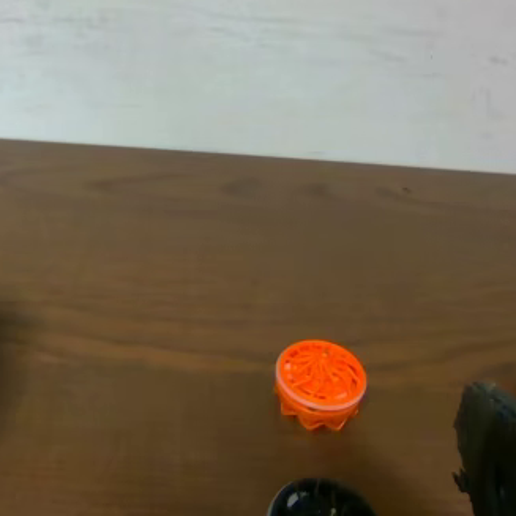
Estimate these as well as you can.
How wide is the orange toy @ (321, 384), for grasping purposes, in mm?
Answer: 50 millimetres
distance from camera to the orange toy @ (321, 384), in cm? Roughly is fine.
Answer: 29 centimetres
